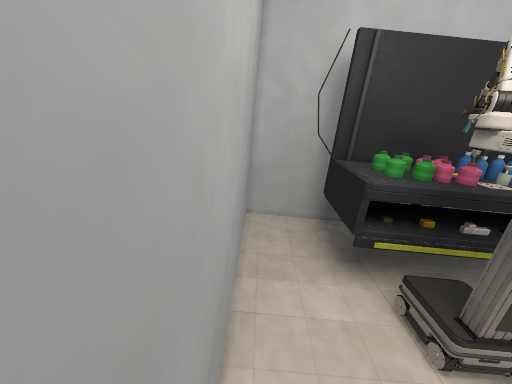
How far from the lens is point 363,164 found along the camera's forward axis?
1.826 metres

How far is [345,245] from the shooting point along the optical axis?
2.132 m

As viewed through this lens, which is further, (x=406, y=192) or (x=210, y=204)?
(x=406, y=192)

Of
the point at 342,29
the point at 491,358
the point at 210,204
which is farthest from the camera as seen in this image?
the point at 342,29

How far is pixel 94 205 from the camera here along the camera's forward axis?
4.08 inches

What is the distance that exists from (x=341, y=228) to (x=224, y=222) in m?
2.142

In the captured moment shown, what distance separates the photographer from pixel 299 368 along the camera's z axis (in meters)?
1.054

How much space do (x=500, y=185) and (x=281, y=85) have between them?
1862 mm

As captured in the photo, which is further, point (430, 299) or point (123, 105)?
point (430, 299)

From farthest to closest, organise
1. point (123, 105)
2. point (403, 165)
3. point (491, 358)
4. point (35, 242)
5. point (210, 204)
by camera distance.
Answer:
1. point (403, 165)
2. point (491, 358)
3. point (210, 204)
4. point (123, 105)
5. point (35, 242)

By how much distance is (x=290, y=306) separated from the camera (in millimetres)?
1391

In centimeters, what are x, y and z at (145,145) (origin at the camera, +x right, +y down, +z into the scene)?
(-7.2, -3.0, 14.5)

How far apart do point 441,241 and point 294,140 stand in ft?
4.826

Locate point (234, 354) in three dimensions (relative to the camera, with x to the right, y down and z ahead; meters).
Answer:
(-0.105, 0.796, 1.086)

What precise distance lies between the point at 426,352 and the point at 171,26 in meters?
1.725

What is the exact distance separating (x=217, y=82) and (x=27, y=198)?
0.324 meters

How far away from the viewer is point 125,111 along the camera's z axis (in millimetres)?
120

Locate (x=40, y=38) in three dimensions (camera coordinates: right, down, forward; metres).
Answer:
(-0.070, -0.050, 0.072)

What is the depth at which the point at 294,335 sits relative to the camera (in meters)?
1.210

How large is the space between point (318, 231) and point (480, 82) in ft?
5.851

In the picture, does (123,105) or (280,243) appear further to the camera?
(280,243)

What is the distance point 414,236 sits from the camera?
1422 millimetres

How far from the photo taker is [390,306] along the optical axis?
146.8cm
